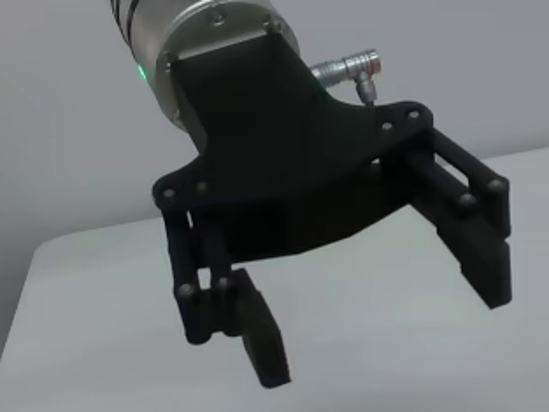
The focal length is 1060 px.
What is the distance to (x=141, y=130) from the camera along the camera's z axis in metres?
0.849

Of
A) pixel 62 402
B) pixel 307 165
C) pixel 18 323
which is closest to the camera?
pixel 307 165

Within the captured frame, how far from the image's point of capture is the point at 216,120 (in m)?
0.352

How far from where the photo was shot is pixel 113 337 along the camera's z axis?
659 mm

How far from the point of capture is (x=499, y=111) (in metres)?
0.876

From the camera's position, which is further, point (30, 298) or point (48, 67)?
point (48, 67)

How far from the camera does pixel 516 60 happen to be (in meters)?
0.862

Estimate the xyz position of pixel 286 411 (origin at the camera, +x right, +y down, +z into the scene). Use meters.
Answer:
(0.006, 0.105, 0.542)

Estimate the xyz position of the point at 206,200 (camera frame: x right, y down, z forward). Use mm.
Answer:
(-22, -2, 345)

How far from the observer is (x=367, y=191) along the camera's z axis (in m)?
0.364

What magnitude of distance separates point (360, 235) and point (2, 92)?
303 millimetres

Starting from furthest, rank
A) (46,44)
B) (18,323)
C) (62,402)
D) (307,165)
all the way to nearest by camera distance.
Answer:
(46,44), (18,323), (62,402), (307,165)

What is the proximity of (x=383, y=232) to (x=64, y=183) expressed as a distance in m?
0.271

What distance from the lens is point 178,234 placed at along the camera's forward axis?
35.7 cm

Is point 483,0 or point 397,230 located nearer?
point 397,230

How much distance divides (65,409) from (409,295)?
0.216 meters

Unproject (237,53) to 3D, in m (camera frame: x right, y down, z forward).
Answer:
(-0.012, -0.052, 0.359)

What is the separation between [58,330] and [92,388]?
0.298ft

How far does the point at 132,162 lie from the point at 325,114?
0.518m

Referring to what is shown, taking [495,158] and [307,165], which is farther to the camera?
[495,158]

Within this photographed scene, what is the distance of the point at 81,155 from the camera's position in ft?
2.795

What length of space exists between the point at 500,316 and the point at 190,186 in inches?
12.21

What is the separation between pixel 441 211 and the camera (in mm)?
358
